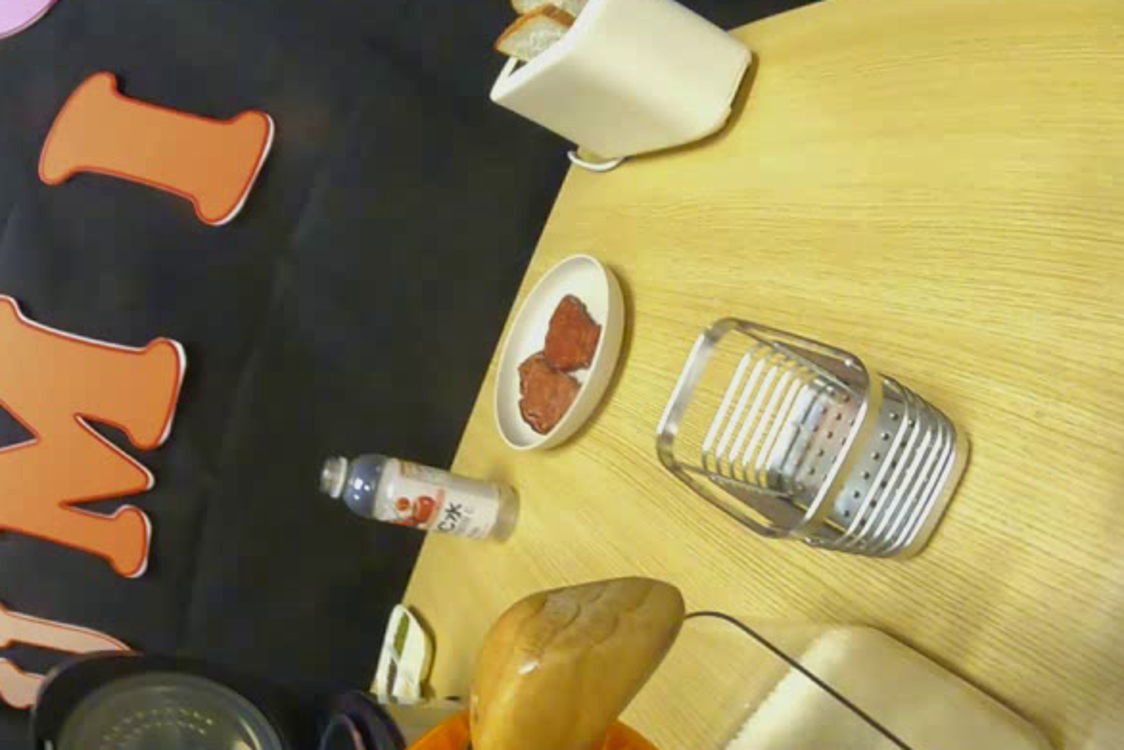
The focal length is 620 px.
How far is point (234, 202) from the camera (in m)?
0.642
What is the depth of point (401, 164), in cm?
70.1
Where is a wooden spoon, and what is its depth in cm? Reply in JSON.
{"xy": [564, 678], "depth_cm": 9.4}
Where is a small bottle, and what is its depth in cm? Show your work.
Pixel: (422, 495)
Edges: (323, 476), (515, 516)
Apparent size = √((515 − 323)² + (516 − 476)²) = 196 px
Real size ≈ 18.7 cm
Distance from the camera = focal length × real size / apparent size = 620 × 18.7 / 196 = 59.2 cm
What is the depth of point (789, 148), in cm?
36.5
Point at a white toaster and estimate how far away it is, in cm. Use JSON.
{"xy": [624, 70], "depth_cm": 37.1}
